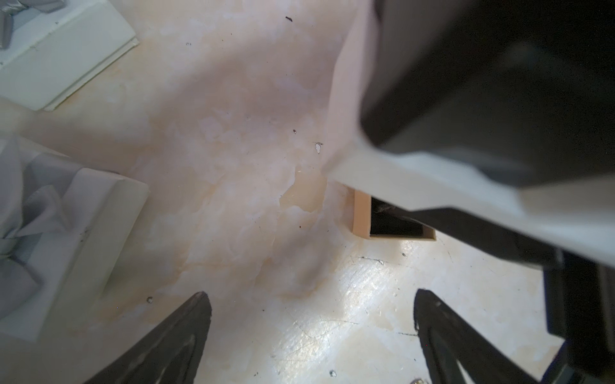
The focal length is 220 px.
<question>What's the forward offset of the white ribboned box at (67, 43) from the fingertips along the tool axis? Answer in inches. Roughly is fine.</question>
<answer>3</answer>
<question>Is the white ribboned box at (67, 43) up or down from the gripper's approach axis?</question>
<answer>up</answer>
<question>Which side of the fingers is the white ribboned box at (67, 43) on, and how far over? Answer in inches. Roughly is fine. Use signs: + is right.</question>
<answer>-5</answer>
